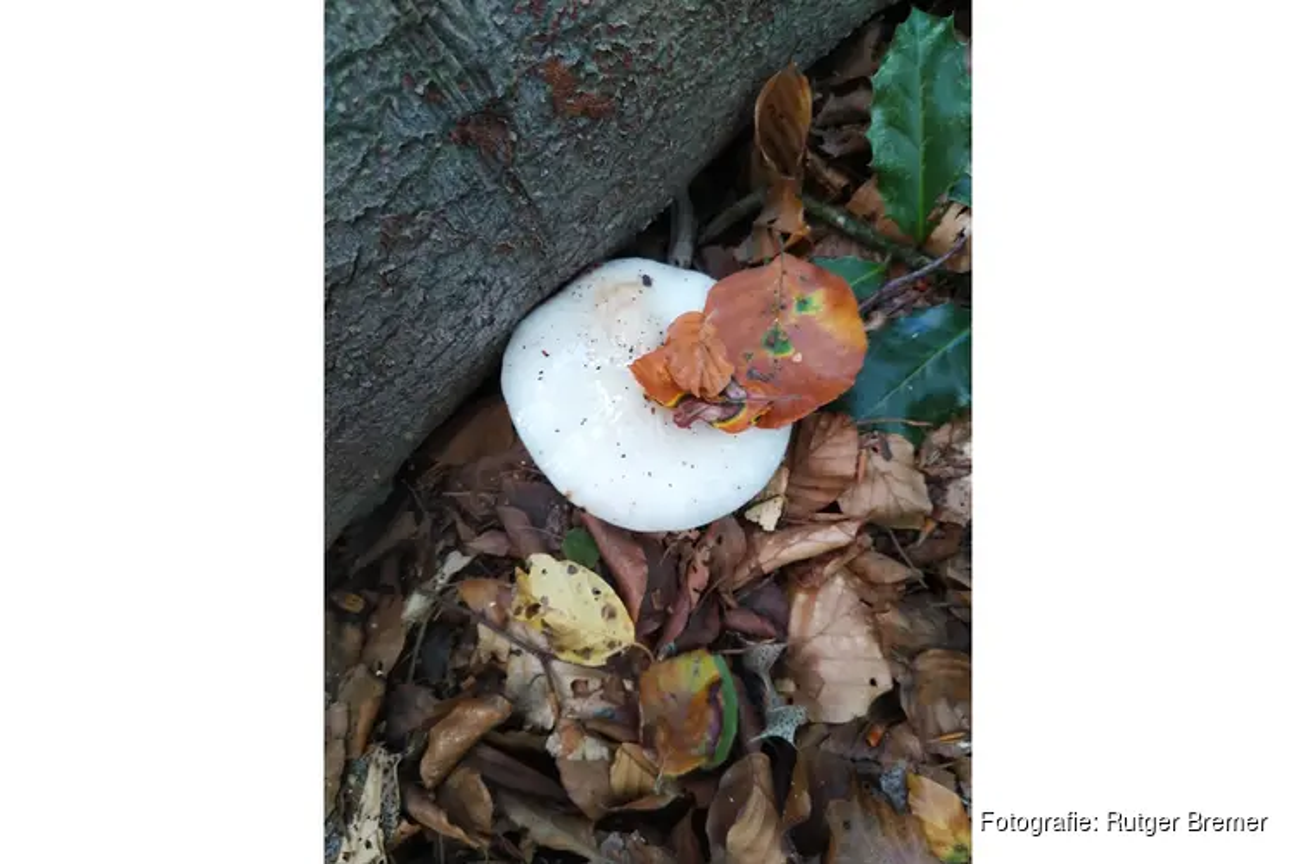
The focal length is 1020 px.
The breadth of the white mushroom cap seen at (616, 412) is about 3.7 in.
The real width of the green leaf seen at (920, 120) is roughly 1.3 in.
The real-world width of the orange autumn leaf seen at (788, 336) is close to 2.0 in.
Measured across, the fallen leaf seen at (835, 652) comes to 1.3 in.
